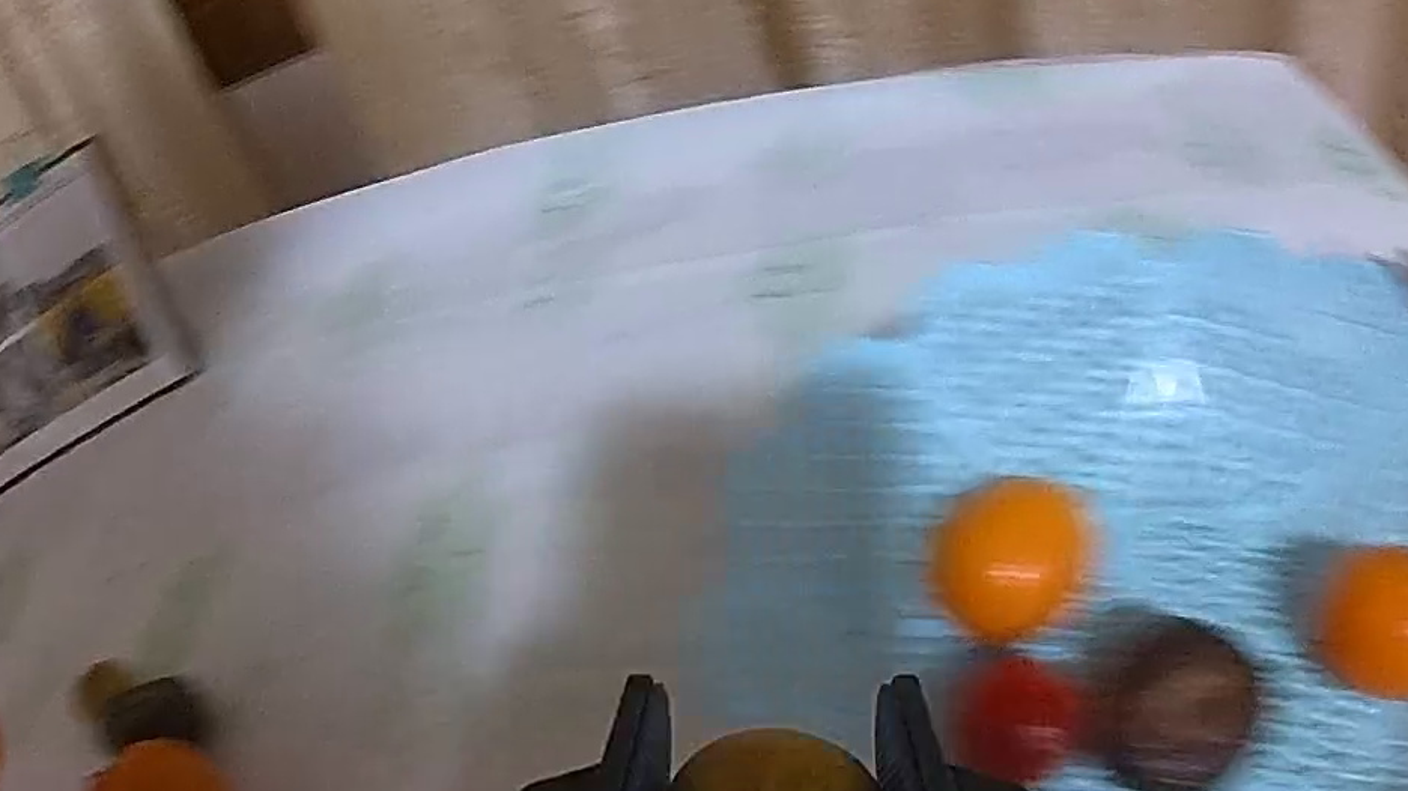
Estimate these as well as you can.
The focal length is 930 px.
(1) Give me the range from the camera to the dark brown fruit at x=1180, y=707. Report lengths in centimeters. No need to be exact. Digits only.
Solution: 17
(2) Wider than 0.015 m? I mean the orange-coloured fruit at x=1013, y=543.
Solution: Yes
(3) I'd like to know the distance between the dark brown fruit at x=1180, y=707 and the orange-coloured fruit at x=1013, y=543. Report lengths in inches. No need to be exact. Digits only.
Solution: 2
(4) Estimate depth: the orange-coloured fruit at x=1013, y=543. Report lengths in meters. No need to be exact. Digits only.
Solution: 0.20
